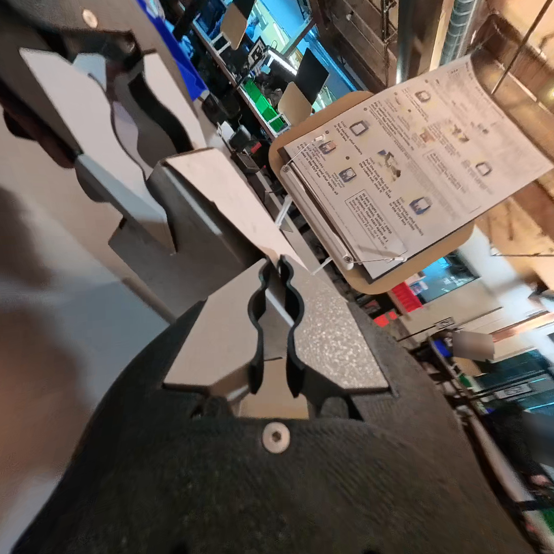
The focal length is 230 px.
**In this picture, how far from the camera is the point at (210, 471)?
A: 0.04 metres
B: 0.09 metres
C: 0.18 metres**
A

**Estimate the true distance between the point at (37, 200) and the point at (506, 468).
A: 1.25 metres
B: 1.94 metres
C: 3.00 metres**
C

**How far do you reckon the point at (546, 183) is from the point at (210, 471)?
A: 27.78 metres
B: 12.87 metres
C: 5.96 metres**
C

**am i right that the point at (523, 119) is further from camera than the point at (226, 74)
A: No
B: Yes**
B

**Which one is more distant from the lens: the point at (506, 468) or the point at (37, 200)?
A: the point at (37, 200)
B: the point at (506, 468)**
B

